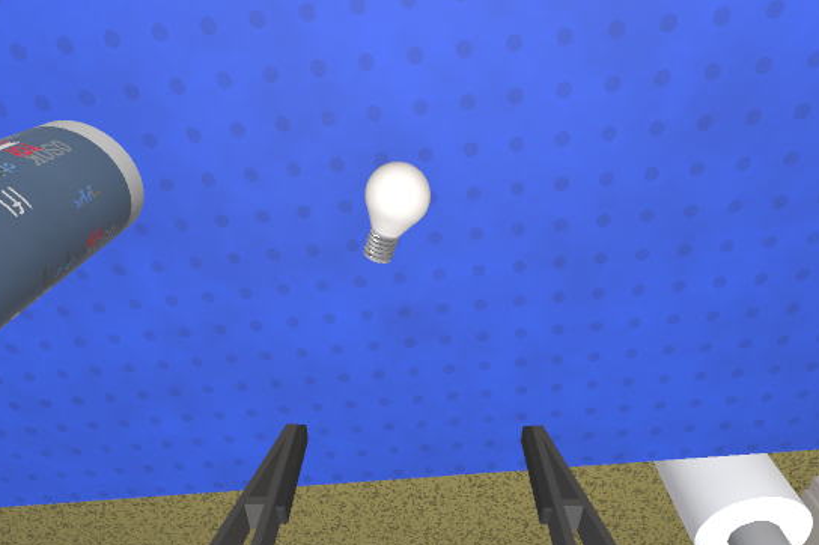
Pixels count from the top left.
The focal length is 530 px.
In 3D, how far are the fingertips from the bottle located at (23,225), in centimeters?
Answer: 18.6 cm
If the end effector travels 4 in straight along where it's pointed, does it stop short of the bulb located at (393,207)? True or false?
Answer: True
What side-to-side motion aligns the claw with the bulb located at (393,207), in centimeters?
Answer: Left by 1.1 cm
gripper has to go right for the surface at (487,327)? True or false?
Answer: True
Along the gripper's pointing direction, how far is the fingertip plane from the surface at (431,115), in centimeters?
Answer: 18.8 cm
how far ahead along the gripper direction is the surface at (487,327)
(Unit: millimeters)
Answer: 189 mm
